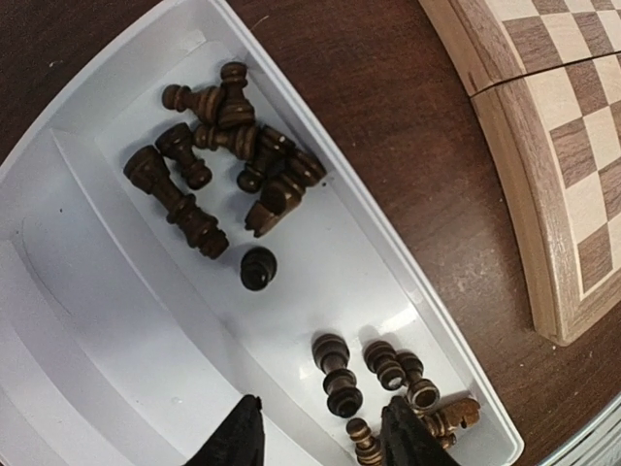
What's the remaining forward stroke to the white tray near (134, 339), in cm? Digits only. 4.4
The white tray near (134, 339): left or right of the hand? left
